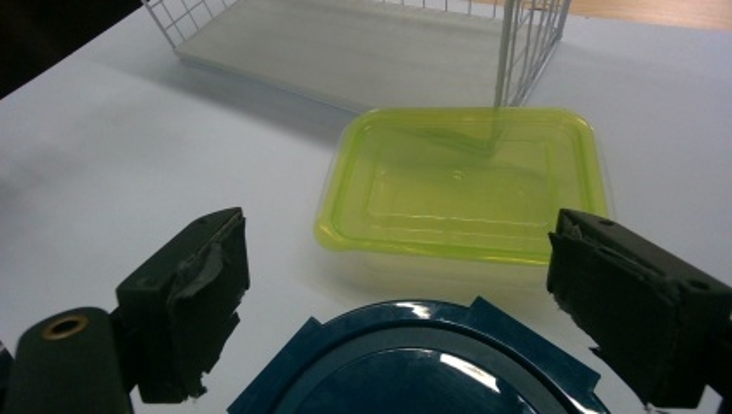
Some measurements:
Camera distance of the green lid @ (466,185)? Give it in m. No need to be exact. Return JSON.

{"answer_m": 0.22}

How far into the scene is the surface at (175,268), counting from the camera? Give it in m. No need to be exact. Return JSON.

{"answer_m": 0.07}

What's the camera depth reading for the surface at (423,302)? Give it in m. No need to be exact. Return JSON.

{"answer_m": 0.16}

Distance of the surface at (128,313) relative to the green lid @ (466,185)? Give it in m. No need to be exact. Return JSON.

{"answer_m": 0.19}

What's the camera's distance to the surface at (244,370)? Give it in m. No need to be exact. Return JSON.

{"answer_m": 0.23}

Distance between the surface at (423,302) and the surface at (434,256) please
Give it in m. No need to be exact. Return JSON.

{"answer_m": 0.04}

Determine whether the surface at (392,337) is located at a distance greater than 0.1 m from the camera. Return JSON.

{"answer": true}

